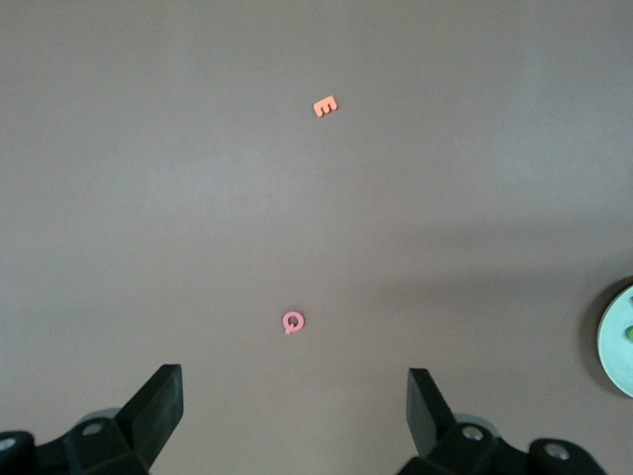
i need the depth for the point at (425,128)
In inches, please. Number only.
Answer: 22.4
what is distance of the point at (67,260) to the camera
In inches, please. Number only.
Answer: 24.9
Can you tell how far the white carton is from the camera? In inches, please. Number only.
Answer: Not in this picture
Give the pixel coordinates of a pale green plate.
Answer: (617,340)
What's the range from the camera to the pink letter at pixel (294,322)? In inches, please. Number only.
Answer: 24.2
